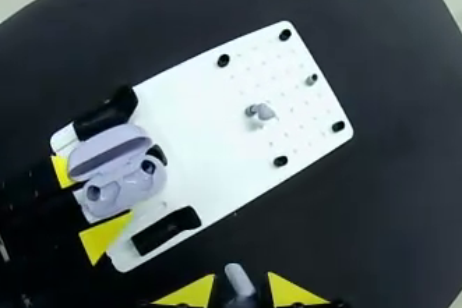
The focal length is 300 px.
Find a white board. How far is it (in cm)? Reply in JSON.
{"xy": [191, 105], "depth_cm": 28.5}
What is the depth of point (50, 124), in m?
0.25
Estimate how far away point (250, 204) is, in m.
0.30
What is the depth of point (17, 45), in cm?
24.4
